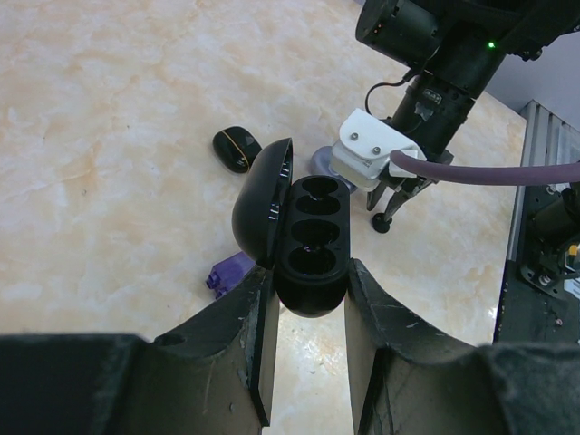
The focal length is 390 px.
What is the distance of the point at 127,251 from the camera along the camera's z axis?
0.349 metres

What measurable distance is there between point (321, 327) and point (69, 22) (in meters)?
0.434

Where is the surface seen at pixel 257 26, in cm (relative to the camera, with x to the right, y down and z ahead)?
(-4.5, -26.9, 55.3)

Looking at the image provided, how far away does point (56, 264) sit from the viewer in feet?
1.071

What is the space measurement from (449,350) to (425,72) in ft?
1.006

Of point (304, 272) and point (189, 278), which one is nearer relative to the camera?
point (304, 272)

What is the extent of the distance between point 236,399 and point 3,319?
0.310m

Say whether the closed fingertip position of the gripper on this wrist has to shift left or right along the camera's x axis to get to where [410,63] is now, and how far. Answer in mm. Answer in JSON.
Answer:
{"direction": "right", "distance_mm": 92}

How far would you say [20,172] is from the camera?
35.2 cm

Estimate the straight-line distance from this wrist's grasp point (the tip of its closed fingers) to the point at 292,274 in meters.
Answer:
0.033

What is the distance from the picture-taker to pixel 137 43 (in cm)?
46.6

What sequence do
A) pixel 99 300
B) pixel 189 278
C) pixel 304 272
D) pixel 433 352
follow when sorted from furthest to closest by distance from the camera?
pixel 189 278 > pixel 99 300 > pixel 304 272 > pixel 433 352

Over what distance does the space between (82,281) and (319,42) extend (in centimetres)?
45.8

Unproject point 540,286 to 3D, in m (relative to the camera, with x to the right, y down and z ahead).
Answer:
(0.319, 0.088, 0.479)

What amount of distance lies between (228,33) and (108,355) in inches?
21.99

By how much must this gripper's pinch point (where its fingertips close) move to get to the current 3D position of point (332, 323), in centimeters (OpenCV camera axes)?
(3.4, 8.4, 22.9)

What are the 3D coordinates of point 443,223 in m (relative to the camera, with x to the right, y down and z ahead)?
(0.196, 0.008, 0.489)

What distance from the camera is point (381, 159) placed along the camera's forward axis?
0.924ft

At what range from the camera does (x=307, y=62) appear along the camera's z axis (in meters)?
0.551

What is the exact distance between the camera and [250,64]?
511 mm

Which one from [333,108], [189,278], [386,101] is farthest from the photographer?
[386,101]

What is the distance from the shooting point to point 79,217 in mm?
350

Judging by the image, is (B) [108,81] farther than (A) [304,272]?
Yes

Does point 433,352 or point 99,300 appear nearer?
point 433,352

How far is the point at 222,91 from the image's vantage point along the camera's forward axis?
473 millimetres

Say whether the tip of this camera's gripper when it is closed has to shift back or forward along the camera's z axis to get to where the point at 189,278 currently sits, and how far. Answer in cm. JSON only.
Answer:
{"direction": "forward", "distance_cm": 20.6}

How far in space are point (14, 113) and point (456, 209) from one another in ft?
1.657
